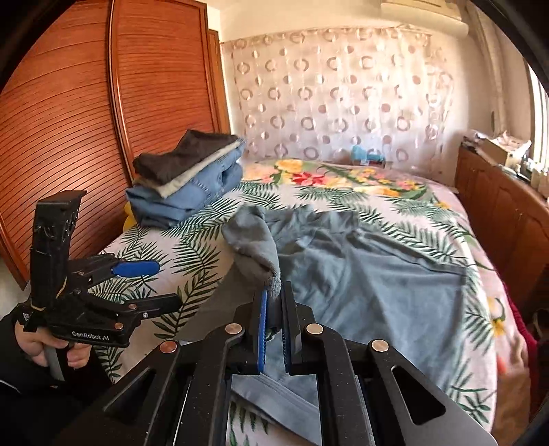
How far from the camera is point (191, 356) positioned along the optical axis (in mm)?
70

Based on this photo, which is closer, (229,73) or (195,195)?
(195,195)

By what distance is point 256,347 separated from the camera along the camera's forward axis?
0.243 ft

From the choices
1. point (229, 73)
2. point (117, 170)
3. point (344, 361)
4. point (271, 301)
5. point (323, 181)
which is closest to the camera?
point (344, 361)

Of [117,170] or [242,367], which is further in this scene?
[117,170]

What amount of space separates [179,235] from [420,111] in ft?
7.28

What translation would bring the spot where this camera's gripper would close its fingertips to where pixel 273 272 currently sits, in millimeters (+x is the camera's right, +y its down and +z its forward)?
(1, -14, 6)

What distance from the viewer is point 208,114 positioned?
3.785 ft

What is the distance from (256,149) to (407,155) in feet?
5.34

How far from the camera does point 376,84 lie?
1.45m

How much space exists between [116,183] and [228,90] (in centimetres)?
195.7

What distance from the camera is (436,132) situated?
1.43 metres

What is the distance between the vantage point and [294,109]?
74.34 inches

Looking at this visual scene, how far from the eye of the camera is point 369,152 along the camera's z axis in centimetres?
183.2

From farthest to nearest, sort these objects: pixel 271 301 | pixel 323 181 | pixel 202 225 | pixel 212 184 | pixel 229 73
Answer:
pixel 229 73 > pixel 323 181 > pixel 212 184 > pixel 202 225 > pixel 271 301

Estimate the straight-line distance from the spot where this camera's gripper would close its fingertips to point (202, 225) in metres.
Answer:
0.25

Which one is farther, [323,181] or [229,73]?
[229,73]

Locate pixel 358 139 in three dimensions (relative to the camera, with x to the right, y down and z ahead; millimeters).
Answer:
(859, -963, 1831)

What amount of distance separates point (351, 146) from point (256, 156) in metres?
1.06

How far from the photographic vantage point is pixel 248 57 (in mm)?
1680

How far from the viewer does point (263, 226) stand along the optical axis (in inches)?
7.09

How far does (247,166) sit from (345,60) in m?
1.45

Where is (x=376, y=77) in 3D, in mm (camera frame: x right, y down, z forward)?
(977, -1483, 1405)

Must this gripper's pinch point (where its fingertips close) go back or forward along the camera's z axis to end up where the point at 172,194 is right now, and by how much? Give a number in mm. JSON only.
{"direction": "forward", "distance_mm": 232}

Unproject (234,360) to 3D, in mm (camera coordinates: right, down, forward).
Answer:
(-13, 44, 68)

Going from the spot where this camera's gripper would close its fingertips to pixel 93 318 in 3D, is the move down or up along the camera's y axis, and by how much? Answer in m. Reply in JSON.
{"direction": "down", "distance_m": 0.029}

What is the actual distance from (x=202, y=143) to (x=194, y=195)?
11.4 centimetres
